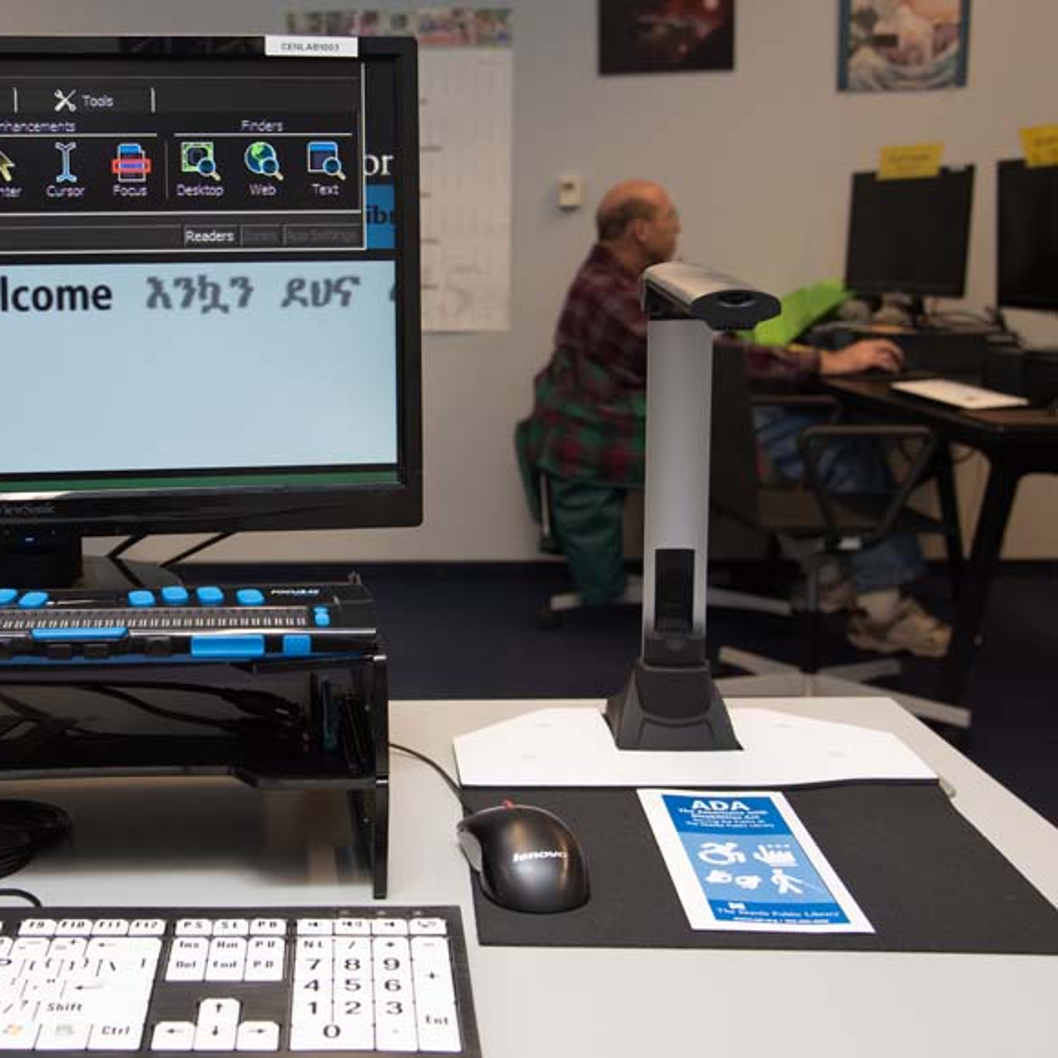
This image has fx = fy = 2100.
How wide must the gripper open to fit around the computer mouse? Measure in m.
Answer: It's about 0.06 m across.
